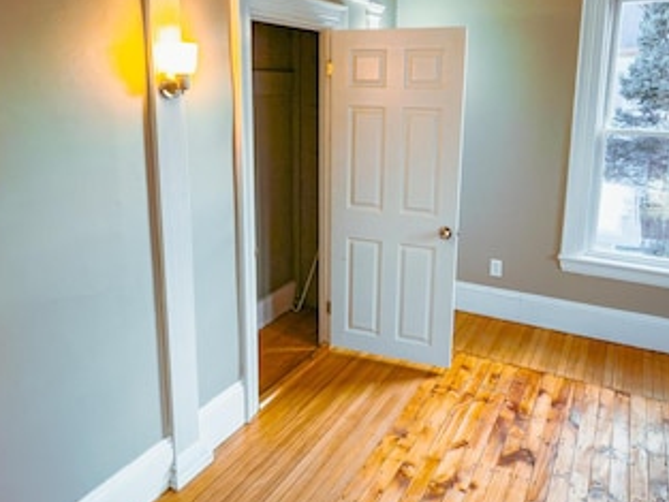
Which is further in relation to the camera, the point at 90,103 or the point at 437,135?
the point at 437,135

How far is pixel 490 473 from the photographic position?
8.09 feet

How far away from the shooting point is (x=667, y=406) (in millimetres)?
2913

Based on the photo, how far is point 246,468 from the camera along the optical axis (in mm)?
2502

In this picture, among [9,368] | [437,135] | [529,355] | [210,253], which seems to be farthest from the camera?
[529,355]

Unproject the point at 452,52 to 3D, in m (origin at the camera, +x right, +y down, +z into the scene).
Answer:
(0.59, -1.00, 2.70)

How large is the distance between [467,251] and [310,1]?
201 cm

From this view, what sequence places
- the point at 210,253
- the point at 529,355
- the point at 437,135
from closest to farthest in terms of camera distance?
the point at 210,253 < the point at 437,135 < the point at 529,355

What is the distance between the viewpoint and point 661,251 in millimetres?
3340

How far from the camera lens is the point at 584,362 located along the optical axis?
11.0ft

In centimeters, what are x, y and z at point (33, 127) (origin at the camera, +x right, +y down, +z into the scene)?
(-87, -37, 161)

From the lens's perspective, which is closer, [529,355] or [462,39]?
[462,39]

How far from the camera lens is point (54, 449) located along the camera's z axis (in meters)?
1.89

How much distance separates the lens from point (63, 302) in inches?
71.3

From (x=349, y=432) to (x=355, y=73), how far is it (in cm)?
180

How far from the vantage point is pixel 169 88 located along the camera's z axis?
1.93m

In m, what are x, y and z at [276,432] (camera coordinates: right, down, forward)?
(-0.26, 0.82, 2.73)

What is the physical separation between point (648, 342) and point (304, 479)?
2304 mm

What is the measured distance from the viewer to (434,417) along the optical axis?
2.84 m

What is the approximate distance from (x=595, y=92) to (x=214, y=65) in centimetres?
227

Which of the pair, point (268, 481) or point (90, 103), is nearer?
point (90, 103)

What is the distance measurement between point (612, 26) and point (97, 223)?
294 cm

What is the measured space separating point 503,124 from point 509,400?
5.48 feet
